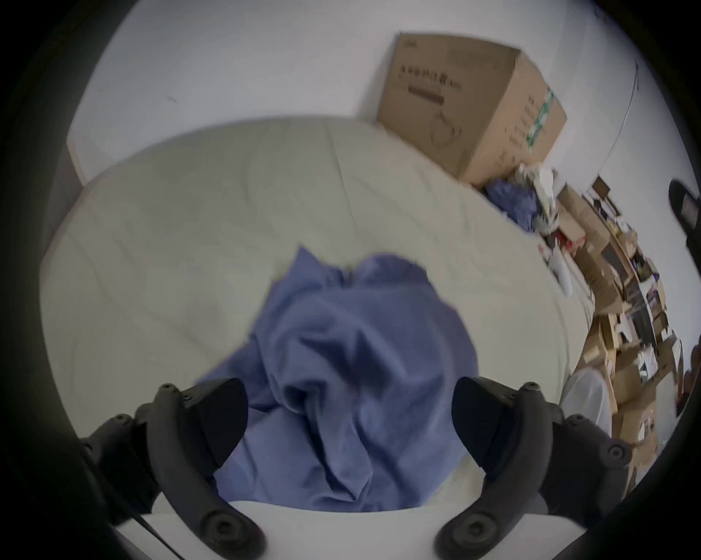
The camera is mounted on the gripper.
Between the spot at pixel x=265, y=360 and the spot at pixel x=334, y=266, the one more in the foreground is the spot at pixel x=265, y=360.
Going straight from the spot at pixel x=367, y=204 to the spot at pixel x=295, y=229 covers 14 centimetres.
The depth of the spot at pixel x=303, y=176 is 37 centimetres.
The segment joining the spot at pixel x=303, y=176 and the spot at pixel x=265, y=360 has a length of 34 centimetres.
The spot at pixel x=295, y=229 appears at a camera distance of 28 centimetres.
Measured from the camera, the spot at pixel x=367, y=204 is 35 centimetres away.
